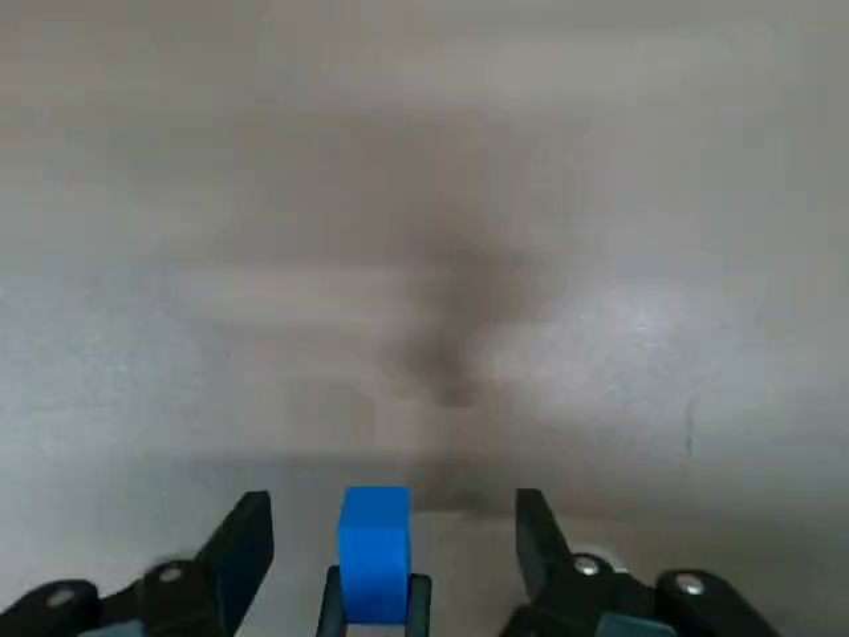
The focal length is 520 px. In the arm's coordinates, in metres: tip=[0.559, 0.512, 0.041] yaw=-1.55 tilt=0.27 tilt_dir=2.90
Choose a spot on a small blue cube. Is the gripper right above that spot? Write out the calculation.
Small blue cube: at (373, 531)
Where the gripper would land: (398, 500)
Offset right in the image ≈ -0.004 m
Offset up in the image ≈ 0.010 m, after correcting for the viewing angle (in raw pixels, the point is below the landing spot)
Image right, in the arm's axes = (cos(yaw), sin(yaw)) = (cos(-1.55), sin(-1.55)) = (0.021, -1.000)
Image up, in the arm's axes = (-sin(yaw), cos(yaw)) = (1.000, 0.021)
Move = offset right · image right + offset up · image up = -0.004 · (0.021, -1.000) + 0.010 · (1.000, 0.021) = (0.010, 0.004) m
New position = tip + move = (0.559, 0.512) + (0.010, 0.004) = (0.569, 0.516) m
Length of the move = √(0.010² + 0.004²) = 0.011 m
Lined up (within 0.02 m)? 0.011 < 0.02, so yes
